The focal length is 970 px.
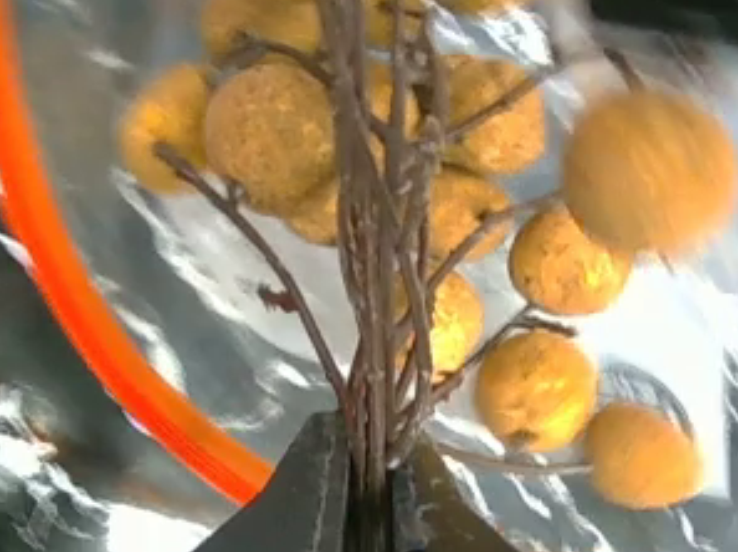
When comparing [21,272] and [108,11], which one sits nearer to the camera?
[21,272]

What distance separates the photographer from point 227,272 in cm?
28.6

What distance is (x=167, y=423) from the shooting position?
0.885ft

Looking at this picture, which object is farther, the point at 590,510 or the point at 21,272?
the point at 590,510

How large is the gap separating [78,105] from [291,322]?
8.6cm

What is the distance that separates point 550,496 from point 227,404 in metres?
0.113

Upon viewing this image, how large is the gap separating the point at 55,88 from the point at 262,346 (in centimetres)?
9.3

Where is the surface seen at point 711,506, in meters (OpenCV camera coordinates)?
(0.124, 0.083, 0.343)

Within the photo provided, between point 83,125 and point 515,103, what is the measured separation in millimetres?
151

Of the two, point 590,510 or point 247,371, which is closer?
point 247,371

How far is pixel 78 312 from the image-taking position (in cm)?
26.6

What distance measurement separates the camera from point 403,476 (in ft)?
0.389

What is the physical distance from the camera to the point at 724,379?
35.4cm

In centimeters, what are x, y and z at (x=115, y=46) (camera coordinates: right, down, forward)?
(-7.3, -6.6, 28.4)

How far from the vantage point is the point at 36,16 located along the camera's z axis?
0.277m

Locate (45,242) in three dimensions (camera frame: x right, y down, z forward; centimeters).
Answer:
(-8.7, -0.9, 26.4)

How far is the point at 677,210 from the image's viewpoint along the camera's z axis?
0.153 metres

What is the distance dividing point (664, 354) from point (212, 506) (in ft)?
0.559

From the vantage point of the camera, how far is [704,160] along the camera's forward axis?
15.1 cm

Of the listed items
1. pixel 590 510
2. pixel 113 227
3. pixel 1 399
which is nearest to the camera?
pixel 1 399

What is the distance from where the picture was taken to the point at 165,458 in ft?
0.882

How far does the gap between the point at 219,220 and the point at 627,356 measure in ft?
0.491

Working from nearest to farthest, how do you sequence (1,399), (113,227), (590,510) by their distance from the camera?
1. (1,399)
2. (113,227)
3. (590,510)
